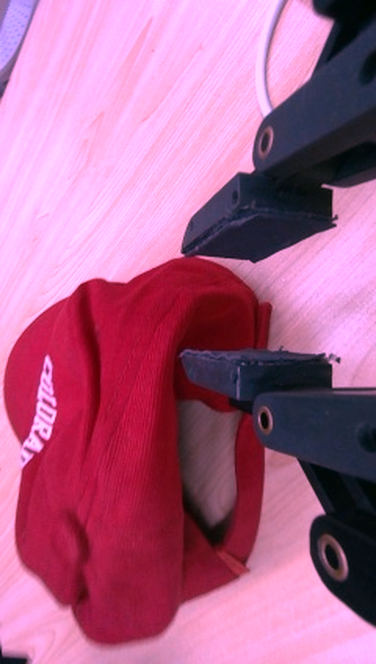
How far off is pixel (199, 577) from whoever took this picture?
approx. 0.177 m
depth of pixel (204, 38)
approx. 0.215 m
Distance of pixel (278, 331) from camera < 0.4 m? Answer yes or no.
yes
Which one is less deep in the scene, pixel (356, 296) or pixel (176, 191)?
pixel (356, 296)
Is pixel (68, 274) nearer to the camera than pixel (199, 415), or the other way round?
pixel (199, 415)
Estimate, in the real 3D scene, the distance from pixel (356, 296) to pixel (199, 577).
approx. 0.162 m
